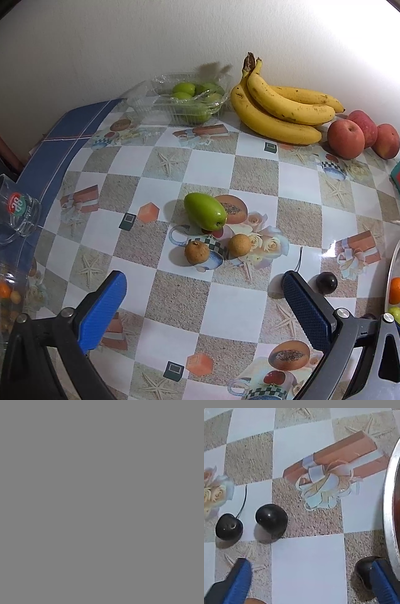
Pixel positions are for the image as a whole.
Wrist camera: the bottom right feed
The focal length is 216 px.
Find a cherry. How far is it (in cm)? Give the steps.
Position in the image: (227, 526)
Opposite edges: (229, 513), (229, 541)
Size in pixels = 541 - 513 = 28 px
True size ≈ 2.6 cm
Depth = focal length × true size / size in pixels = 216 × 2.6 / 28 = 20.1 cm
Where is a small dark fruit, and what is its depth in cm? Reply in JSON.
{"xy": [362, 570], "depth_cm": 14.6}
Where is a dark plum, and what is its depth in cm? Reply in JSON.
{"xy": [270, 518], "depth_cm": 17.7}
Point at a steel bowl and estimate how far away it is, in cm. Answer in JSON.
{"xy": [391, 482], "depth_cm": 14.8}
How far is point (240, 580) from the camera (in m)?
0.094
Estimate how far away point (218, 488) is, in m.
0.235
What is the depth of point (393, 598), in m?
0.077
